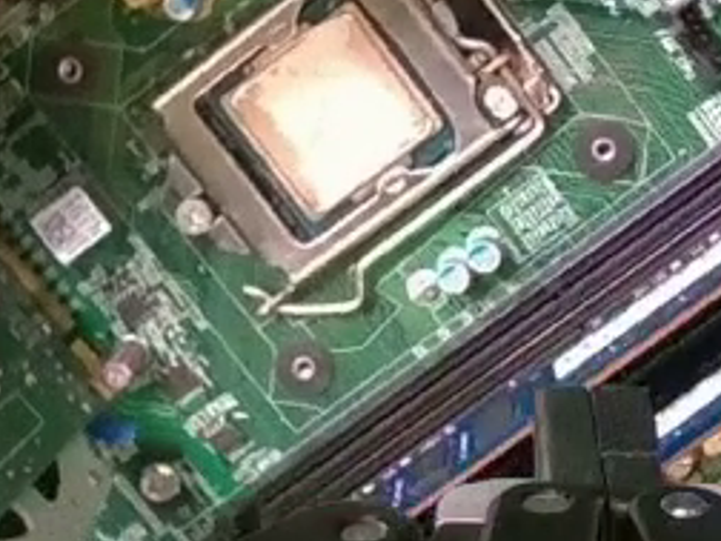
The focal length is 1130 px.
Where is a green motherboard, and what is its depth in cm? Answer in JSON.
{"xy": [130, 81], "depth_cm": 22.3}
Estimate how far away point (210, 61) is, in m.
0.22
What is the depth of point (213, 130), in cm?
22.0
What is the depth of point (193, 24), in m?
0.22
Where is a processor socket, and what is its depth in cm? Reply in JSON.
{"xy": [364, 104], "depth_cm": 21.8}
